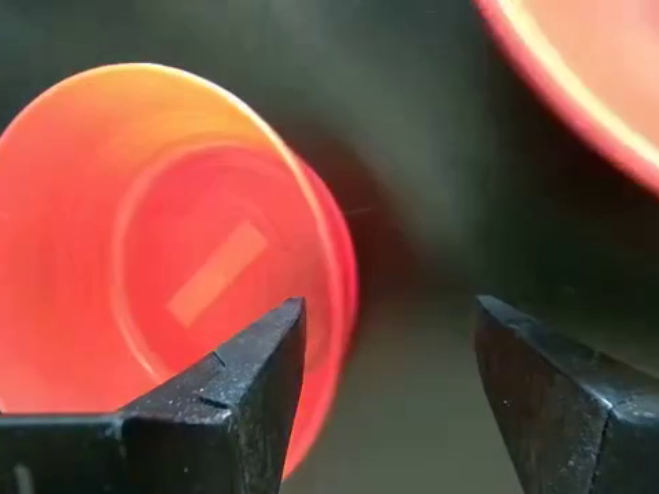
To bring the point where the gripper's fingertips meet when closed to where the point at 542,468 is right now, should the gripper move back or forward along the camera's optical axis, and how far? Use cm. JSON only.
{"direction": "back", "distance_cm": 3.4}

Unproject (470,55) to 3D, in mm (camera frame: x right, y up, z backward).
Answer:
(41, 56, -127)

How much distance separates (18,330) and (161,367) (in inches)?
1.84

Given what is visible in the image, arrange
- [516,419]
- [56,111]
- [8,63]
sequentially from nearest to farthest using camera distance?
[516,419] → [56,111] → [8,63]

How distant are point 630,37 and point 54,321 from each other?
0.618ft

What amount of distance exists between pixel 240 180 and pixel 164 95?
0.116ft

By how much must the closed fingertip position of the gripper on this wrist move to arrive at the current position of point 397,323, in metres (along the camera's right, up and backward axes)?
(0.004, -0.006, -0.034)

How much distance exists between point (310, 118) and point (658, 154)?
111 millimetres

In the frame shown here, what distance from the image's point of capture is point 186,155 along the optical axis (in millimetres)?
158

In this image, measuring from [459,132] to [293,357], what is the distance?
83 mm

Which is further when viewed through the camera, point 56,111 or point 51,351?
point 51,351

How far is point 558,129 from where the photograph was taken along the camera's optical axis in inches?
4.69

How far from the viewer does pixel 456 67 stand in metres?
0.129

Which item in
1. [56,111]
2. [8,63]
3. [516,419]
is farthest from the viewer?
[8,63]

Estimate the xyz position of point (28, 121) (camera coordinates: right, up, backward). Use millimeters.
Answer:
(-83, 35, -129)

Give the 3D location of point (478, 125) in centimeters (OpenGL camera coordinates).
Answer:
(4.3, 3.5, -12.8)

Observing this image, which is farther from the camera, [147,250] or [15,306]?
[147,250]

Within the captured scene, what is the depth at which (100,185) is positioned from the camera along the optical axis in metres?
0.157

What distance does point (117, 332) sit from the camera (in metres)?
0.171

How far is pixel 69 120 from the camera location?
0.439ft

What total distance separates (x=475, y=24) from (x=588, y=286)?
0.081 metres

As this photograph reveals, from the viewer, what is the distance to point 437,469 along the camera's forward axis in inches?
5.54

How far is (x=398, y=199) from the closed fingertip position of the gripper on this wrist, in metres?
0.045

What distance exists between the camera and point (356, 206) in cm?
14.4

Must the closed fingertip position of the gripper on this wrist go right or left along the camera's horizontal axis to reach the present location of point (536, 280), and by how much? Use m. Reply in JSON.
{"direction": "right", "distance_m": 0.041}

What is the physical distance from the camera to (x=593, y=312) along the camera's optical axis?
120mm

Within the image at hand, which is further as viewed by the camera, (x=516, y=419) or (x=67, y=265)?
(x=67, y=265)
